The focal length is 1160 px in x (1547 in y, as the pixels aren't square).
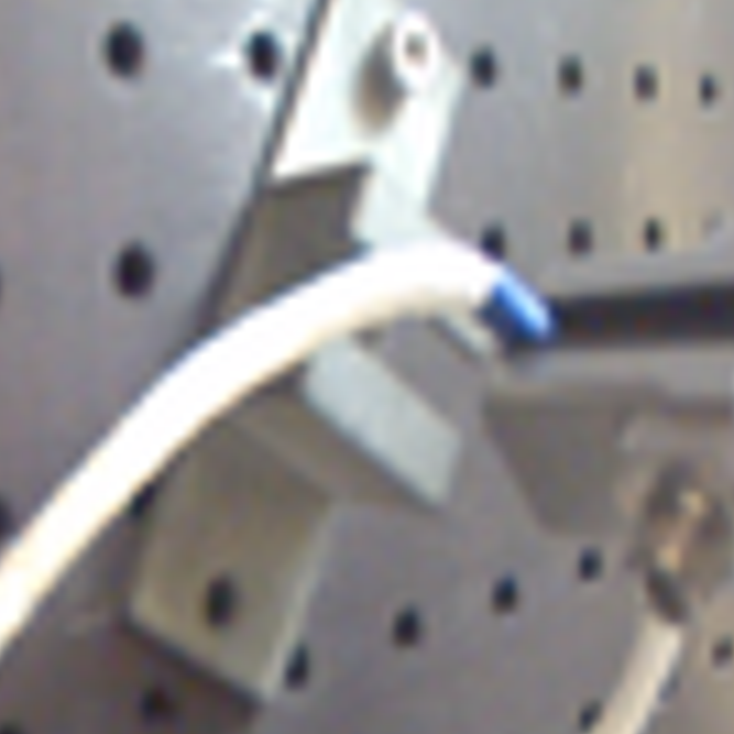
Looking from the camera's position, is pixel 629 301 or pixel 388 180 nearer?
pixel 629 301

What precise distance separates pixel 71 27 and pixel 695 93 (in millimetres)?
151

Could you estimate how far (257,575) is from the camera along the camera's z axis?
0.173 m

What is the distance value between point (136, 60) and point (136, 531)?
52 mm

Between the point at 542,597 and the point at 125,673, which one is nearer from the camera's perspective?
the point at 125,673

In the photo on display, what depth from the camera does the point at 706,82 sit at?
25.9 centimetres

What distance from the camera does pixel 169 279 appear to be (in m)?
0.167

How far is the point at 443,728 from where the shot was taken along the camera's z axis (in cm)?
20.4

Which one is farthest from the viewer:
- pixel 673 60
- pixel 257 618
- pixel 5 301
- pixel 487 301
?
pixel 673 60

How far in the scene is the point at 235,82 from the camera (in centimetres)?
17.4

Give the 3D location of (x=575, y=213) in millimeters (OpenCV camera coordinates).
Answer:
(41, -23, 224)

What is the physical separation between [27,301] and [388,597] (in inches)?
2.94

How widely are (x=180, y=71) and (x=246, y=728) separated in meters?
0.077

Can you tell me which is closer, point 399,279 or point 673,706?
point 399,279

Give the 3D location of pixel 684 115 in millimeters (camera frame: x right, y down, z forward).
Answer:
(71, -42, 249)

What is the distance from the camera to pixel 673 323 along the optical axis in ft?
0.420

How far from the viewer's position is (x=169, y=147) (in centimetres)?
16.7

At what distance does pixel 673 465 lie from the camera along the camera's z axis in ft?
0.361

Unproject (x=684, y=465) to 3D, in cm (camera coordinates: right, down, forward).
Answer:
(3.1, 0.7, 10.9)

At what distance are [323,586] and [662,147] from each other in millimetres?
111

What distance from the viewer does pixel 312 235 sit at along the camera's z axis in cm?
16.4

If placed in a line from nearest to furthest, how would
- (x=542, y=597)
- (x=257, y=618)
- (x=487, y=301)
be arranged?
1. (x=487, y=301)
2. (x=257, y=618)
3. (x=542, y=597)

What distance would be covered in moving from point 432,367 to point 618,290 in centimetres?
7.1
